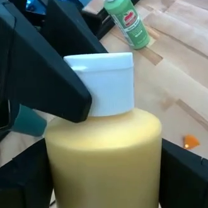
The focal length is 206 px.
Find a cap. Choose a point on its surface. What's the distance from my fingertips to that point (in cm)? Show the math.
Where the fingertips would meet: at (105, 144), depth ≈ 10.9 cm
Cap: at (102, 85), depth ≈ 7.4 cm
Forward = object depth - fingertip depth = 7.4 - 10.9 = -3.5 cm
Right of the fingertips ≈ -0.5 cm
Down from the fingertips ≈ -2.7 cm
Distance = sqrt(forward^2 + right^2 + down^2) = sqrt((-3.5)^2 + (-0.5)^2 + (-2.7)^2) = 4.4 cm
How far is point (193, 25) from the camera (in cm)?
43.2
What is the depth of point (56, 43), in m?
0.117
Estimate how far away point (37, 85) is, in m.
0.074
